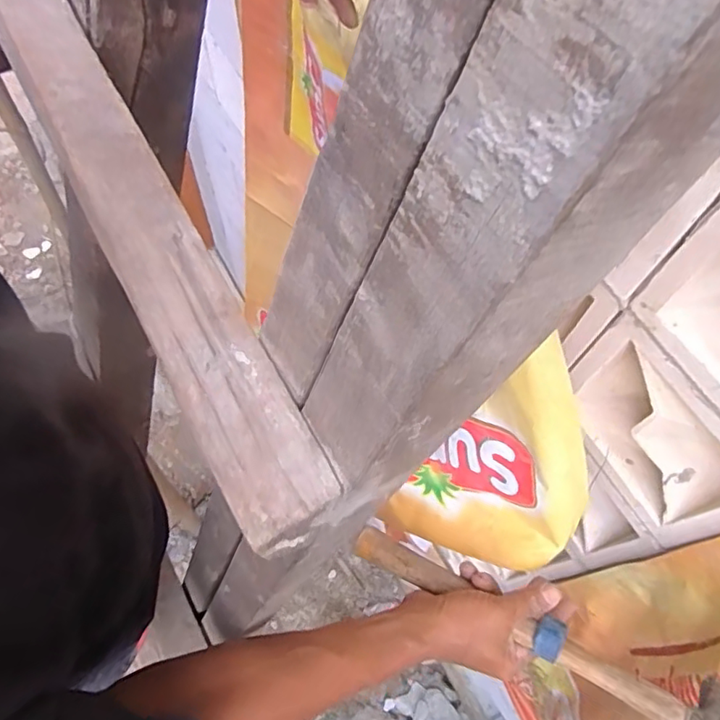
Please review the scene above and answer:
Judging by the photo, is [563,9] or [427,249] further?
[427,249]

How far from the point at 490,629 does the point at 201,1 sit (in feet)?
1.64

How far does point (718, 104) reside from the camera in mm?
111

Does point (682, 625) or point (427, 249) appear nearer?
point (427, 249)

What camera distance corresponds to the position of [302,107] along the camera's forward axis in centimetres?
91.6

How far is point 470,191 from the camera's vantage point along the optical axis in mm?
133

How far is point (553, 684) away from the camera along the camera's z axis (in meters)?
1.07

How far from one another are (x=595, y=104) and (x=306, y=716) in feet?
1.35

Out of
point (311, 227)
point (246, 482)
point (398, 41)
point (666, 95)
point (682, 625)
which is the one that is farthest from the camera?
point (682, 625)

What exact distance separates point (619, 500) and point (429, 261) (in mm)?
577

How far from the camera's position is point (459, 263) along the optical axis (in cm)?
14.3

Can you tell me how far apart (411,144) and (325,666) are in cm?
39.0

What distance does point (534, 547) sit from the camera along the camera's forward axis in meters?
0.52

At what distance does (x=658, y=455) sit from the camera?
554 mm

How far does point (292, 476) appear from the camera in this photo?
0.23 m

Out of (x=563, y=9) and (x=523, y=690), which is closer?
(x=563, y=9)

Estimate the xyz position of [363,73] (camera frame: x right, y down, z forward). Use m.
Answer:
(0.001, -0.075, 0.152)

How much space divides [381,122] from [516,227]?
5.1 cm

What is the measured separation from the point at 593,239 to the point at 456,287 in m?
0.03

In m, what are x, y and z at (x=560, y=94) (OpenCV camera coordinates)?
(0.037, -0.049, 0.109)

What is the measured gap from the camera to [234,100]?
1.27 metres

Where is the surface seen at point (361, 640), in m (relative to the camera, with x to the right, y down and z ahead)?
(0.000, 0.219, 0.442)

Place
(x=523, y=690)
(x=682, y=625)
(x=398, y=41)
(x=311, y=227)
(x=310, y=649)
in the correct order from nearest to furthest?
(x=398, y=41)
(x=311, y=227)
(x=310, y=649)
(x=682, y=625)
(x=523, y=690)
